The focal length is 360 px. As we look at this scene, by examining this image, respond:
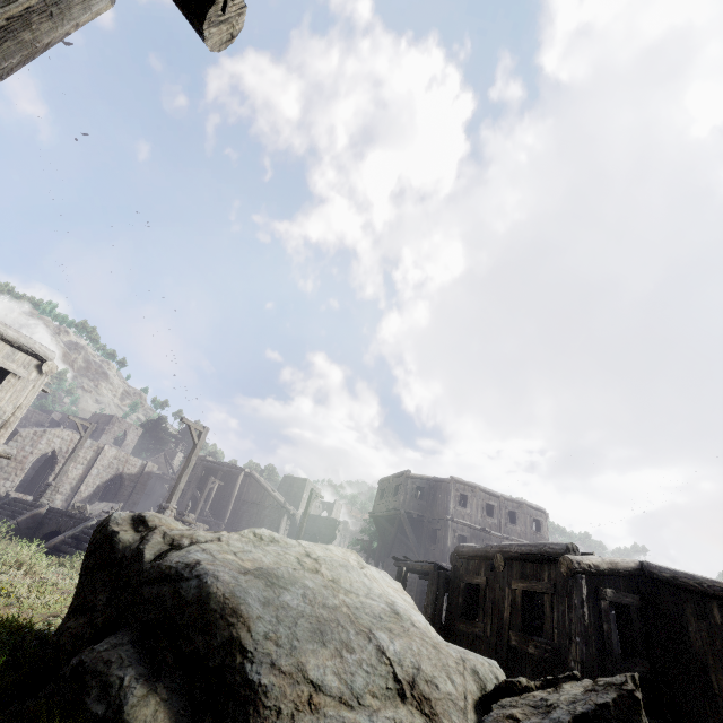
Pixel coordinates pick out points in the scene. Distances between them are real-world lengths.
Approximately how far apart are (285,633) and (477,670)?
3.26m

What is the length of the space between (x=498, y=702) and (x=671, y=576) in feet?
21.5

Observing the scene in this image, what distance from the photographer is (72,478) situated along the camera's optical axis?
3378 centimetres

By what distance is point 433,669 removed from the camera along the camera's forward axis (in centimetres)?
497

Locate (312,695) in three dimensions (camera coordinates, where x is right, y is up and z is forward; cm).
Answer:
(-52, -355, 385)

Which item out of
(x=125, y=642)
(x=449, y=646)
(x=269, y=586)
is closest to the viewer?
(x=125, y=642)

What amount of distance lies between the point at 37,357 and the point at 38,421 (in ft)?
196

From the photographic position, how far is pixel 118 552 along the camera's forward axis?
4.68 metres

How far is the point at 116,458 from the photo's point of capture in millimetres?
37250

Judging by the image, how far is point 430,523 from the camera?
84.9ft

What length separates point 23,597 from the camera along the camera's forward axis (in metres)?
7.47

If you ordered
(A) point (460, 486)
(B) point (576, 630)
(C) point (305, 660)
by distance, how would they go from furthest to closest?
(A) point (460, 486), (B) point (576, 630), (C) point (305, 660)

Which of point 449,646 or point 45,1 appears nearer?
point 45,1

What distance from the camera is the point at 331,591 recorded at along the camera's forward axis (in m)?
5.44

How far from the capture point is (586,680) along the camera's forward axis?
501 centimetres

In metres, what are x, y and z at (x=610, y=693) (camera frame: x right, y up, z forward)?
(2.86, -3.81, 4.15)

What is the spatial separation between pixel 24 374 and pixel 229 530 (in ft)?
105

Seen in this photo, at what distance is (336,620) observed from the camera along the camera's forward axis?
4.83m

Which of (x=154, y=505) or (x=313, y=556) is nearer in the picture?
(x=313, y=556)

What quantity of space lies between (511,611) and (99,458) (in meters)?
39.8

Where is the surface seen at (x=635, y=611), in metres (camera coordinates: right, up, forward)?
(6.29, -5.75, 8.30)

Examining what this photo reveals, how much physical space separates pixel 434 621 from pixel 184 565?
31.9 feet

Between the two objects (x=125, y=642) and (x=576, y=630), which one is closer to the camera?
(x=125, y=642)
